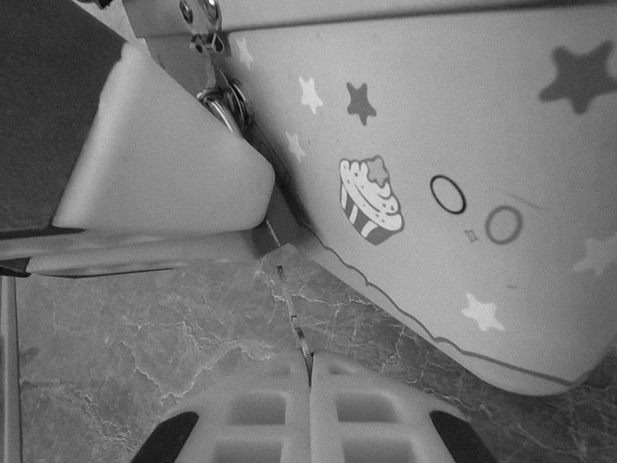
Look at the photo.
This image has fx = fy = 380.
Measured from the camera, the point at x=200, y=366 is 206 mm away.
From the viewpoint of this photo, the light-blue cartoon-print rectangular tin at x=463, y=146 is 49 mm away.
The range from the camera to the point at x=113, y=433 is 220 mm.
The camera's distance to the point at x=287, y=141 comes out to 83 mm.
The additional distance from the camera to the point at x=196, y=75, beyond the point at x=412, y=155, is 46 mm.
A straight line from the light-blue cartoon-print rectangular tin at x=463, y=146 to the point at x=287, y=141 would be 44 mm long.
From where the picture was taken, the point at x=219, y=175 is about 75 mm away.
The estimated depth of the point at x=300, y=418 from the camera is 63 mm.
